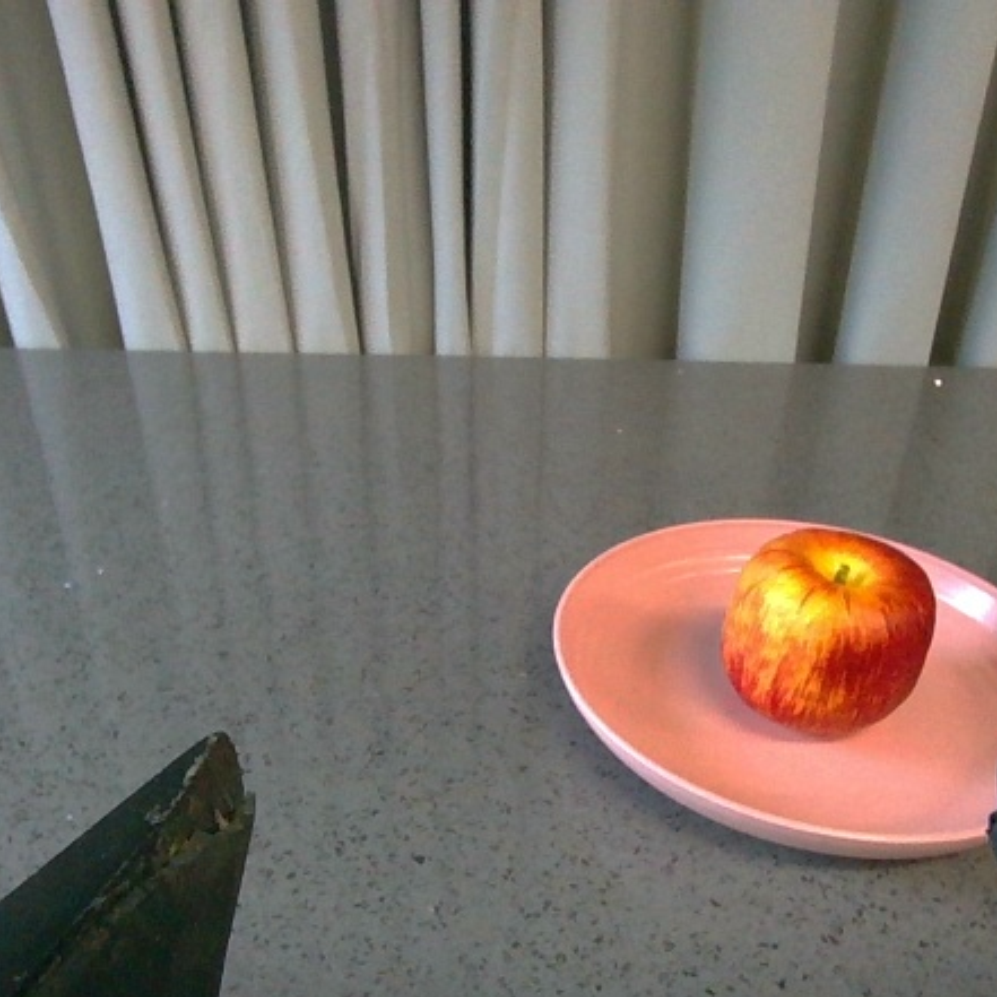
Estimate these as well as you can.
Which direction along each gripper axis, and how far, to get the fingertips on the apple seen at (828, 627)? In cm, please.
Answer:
Right by 9.0 centimetres / down by 9.7 centimetres / forward by 16.4 centimetres
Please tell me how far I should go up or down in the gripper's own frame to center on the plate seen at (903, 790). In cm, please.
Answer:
Down by 15.2 centimetres
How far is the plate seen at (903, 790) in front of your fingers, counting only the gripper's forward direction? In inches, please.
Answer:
Around 5.8 inches
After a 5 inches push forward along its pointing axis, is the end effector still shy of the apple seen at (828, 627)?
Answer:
Yep
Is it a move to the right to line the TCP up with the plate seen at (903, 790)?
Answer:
Yep
